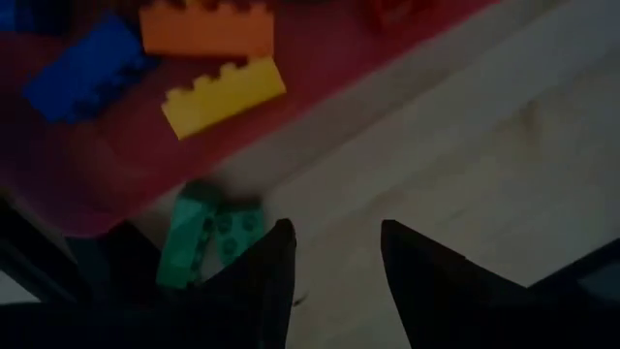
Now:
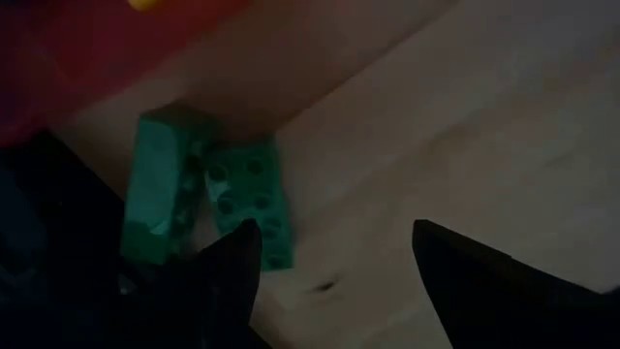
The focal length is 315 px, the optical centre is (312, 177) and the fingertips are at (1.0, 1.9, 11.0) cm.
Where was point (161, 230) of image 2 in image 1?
[186, 265]
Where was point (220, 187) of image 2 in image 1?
[225, 237]
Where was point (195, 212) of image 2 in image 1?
[204, 256]
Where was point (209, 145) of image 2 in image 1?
[217, 210]
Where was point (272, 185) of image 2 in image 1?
[260, 237]
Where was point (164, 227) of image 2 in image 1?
[188, 263]
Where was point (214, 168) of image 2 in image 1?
[221, 225]
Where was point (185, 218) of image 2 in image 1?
[199, 258]
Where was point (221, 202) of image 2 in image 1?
[224, 250]
